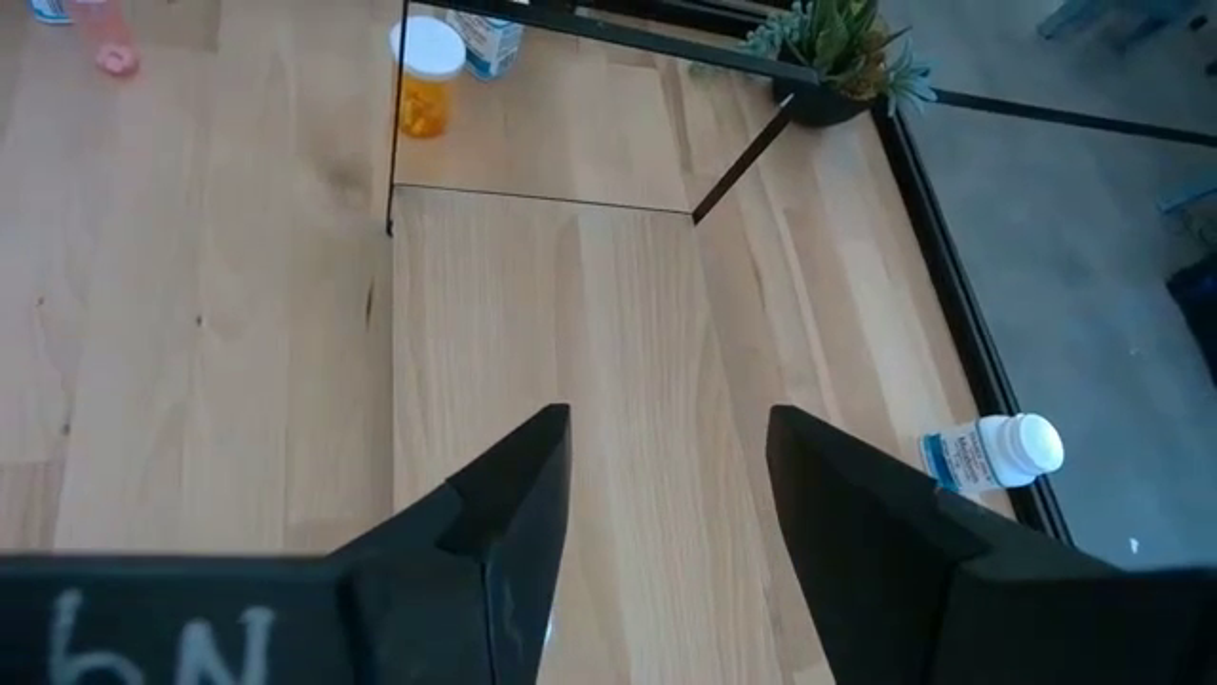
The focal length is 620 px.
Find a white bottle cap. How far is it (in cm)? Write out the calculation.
Pixel: (1037, 438)
Edges: (1038, 415), (1038, 472)
Size in pixels = 472 − 415 = 57 px
Actual size ≈ 3.9 cm
Distance = focal length × actual size / size in pixels = 620 × 3.9 / 57 = 42.4 cm
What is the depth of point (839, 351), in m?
0.494
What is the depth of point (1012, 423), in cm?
42.2
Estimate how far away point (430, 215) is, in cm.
36.1
